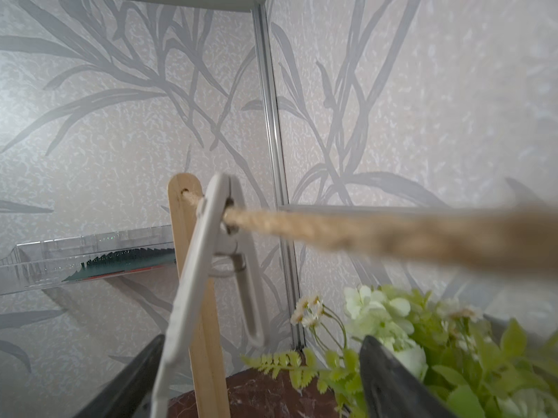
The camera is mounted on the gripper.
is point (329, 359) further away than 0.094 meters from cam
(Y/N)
Y

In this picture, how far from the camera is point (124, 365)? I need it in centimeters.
About 57.6 centimeters.

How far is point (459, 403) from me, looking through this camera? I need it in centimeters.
It's 16.2 centimeters away.

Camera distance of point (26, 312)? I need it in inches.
Estimated at 19.6 inches.

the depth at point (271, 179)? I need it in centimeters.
Looks like 71.7 centimeters.

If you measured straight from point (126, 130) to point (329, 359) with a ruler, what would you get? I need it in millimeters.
That's roughly 634 millimeters.

